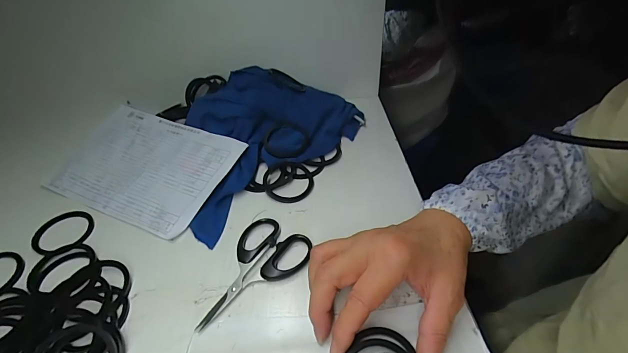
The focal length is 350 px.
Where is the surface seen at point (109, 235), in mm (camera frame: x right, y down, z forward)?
(-209, 60, 356)

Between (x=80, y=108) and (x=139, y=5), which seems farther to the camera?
(x=80, y=108)

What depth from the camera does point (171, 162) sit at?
41.5 cm

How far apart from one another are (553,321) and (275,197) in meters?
0.308

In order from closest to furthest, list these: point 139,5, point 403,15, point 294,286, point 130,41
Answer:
point 294,286, point 139,5, point 130,41, point 403,15

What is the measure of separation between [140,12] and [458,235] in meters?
0.468

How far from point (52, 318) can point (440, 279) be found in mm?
310

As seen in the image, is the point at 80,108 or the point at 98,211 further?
the point at 80,108

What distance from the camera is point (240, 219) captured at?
0.364 metres

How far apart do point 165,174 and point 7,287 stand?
171 millimetres

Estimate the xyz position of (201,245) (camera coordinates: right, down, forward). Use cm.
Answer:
(-11.0, 6.7, 34.1)

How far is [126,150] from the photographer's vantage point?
0.441 m

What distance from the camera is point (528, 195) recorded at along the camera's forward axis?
0.322 m

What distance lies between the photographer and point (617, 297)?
0.776 feet

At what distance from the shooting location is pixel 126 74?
1.744 feet

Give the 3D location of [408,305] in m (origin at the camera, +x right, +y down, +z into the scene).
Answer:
(0.078, 0.105, 0.285)

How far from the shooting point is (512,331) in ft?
1.358

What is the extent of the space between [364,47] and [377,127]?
0.392 feet

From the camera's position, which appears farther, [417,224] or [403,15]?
[403,15]

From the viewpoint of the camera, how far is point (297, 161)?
1.366 ft

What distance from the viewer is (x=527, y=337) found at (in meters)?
0.368

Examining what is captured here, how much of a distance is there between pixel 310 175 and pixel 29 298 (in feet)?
0.933

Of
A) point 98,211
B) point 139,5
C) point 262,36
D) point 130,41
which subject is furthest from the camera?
point 262,36
